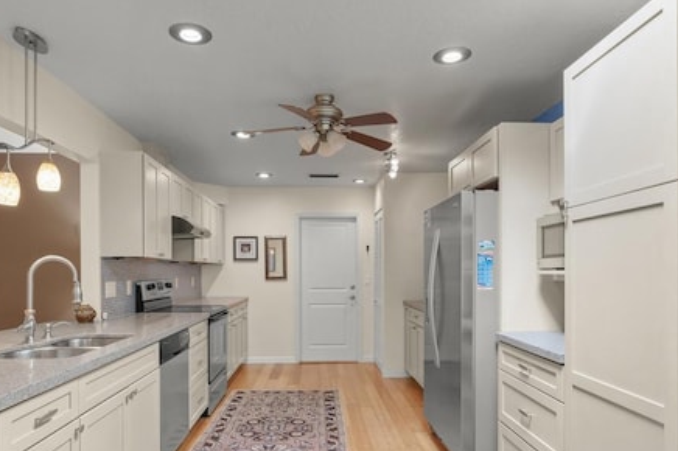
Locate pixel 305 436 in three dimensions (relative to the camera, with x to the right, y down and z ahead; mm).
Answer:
(-258, 1630, 3189)

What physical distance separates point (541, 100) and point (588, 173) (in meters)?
1.52

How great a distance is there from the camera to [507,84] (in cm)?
281

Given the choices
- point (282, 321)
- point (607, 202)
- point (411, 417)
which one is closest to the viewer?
point (607, 202)

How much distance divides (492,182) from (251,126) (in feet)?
6.15

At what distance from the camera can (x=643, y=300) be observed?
1.43m

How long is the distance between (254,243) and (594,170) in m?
4.88

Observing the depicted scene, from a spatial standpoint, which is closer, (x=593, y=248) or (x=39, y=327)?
(x=593, y=248)

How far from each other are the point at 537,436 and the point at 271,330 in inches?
170

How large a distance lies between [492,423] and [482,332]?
56cm

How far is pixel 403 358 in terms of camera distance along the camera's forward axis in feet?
16.7

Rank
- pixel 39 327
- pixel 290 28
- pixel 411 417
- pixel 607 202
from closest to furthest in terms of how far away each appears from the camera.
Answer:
pixel 607 202
pixel 290 28
pixel 39 327
pixel 411 417

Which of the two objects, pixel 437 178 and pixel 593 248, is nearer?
pixel 593 248

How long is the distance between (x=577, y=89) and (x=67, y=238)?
4.35 metres

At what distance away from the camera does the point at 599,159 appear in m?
1.69

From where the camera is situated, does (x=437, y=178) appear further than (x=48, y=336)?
Yes

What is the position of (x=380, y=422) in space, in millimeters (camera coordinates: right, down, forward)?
(350, 1686, 3557)

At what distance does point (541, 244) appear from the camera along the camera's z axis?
2561 millimetres

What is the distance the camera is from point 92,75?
8.53ft

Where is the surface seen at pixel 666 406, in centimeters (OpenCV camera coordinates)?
(100, 56, 130)

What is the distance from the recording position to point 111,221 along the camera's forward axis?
3154mm

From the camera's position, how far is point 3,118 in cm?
221

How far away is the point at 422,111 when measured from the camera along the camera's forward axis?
10.6ft
